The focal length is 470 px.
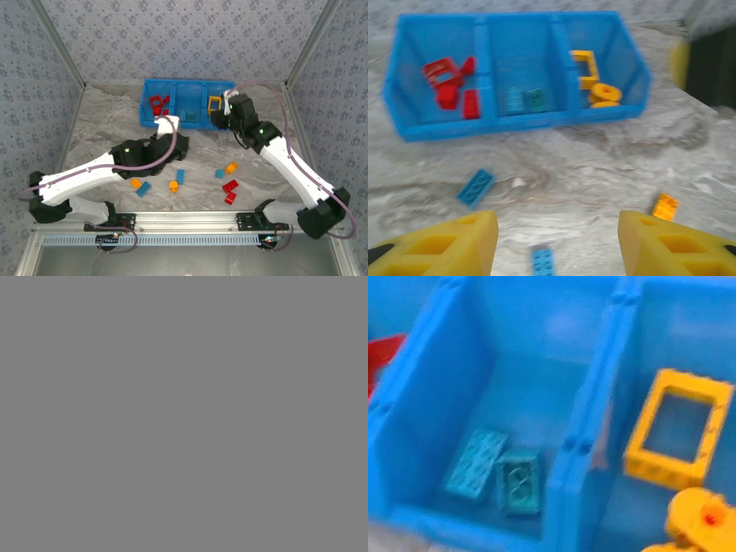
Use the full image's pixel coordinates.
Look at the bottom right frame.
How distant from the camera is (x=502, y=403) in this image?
468mm

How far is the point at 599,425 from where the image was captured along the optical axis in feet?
1.01

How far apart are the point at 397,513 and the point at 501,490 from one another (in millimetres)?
88

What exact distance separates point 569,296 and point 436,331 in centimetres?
11.8

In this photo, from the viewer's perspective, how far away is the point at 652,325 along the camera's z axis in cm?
40.8

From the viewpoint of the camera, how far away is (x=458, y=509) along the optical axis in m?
0.40

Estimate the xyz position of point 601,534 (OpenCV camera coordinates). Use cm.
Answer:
(4.0, 9.8, 37.4)

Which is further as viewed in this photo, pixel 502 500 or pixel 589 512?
pixel 502 500

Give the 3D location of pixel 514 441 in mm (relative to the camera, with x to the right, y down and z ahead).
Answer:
(-36, 27, 441)

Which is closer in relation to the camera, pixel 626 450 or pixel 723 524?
pixel 723 524

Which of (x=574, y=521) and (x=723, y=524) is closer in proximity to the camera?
(x=574, y=521)

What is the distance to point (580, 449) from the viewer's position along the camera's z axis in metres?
0.30

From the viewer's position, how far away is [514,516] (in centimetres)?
39.3

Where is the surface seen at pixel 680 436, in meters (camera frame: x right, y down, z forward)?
(0.112, 0.020, 0.412)

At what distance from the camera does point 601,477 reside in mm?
350

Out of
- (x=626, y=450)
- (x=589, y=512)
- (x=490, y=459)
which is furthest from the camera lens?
(x=490, y=459)

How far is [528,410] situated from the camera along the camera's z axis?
45.9 cm

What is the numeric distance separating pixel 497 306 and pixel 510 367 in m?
0.07

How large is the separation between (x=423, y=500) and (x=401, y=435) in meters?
0.07

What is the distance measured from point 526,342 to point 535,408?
6.6 cm

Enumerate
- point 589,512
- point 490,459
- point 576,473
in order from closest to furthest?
point 576,473 → point 589,512 → point 490,459

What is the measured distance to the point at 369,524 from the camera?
1.350 ft

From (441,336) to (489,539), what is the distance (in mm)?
174
